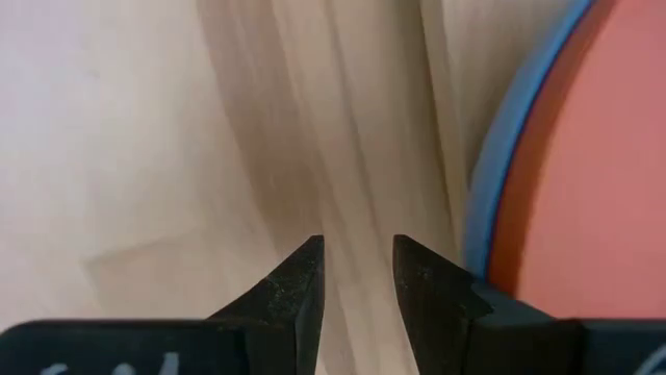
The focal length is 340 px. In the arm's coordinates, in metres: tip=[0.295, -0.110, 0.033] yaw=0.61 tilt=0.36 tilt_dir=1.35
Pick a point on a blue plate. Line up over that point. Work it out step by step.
Blue plate: at (508, 156)
Going straight down, the gripper lands at: (326, 218)
Offset right in the image ≈ 0.030 m
Offset up in the image ≈ 0.030 m
Image right, in the arm's axes = (cos(yaw), sin(yaw)) = (cos(0.61), sin(0.61)) = (0.820, 0.573)
Image up, in the arm's axes = (-sin(yaw), cos(yaw)) = (-0.573, 0.820)
Move = offset right * image right + offset up * image up = 0.030 * (0.820, 0.573) + 0.030 * (-0.573, 0.820) = (0.007, 0.042) m
New position = tip + move = (0.295, -0.110) + (0.007, 0.042) = (0.302, -0.068) m
Distance to move = sqrt(0.007^2 + 0.042^2) = 0.043 m
Lined up to begin with (within 0.02 m)? 0.043 >= 0.02, so no
